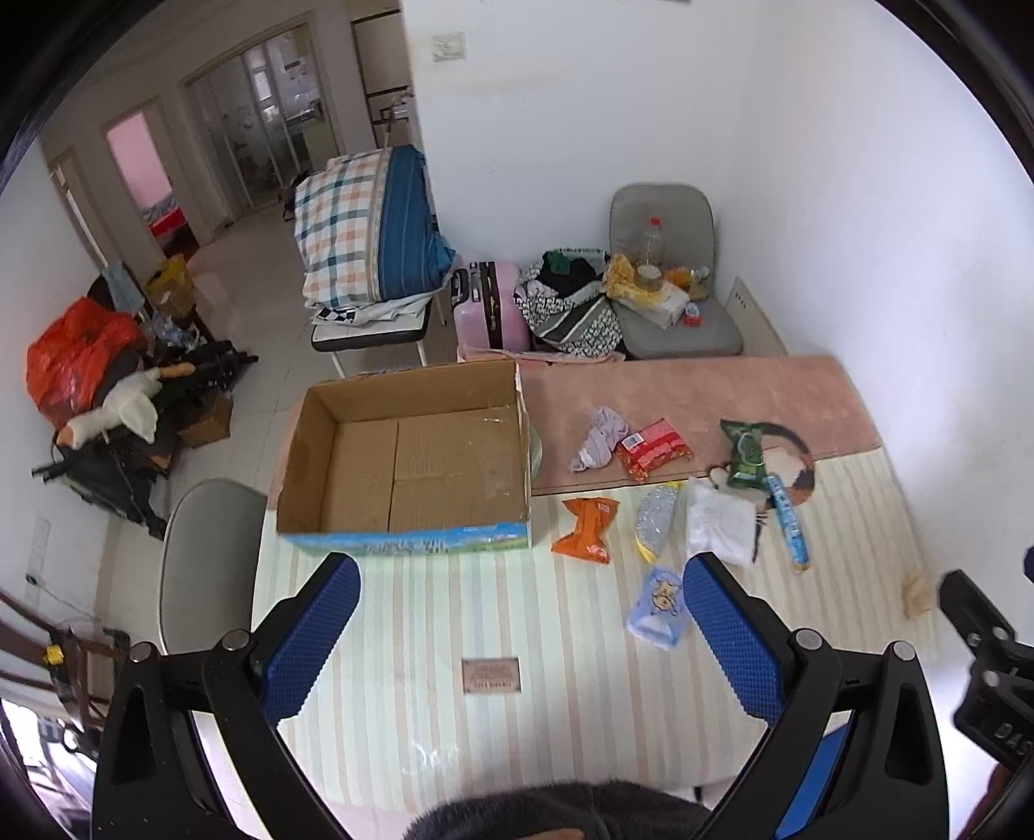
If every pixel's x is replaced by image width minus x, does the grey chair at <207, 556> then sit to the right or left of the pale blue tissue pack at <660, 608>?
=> Right.
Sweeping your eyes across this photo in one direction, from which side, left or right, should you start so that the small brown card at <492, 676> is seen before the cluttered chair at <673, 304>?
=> Left.
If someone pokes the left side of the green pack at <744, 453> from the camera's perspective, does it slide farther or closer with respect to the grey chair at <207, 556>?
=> Farther.
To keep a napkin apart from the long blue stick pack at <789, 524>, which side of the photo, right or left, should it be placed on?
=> Left.
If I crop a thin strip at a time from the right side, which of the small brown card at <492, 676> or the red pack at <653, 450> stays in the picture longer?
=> The small brown card.
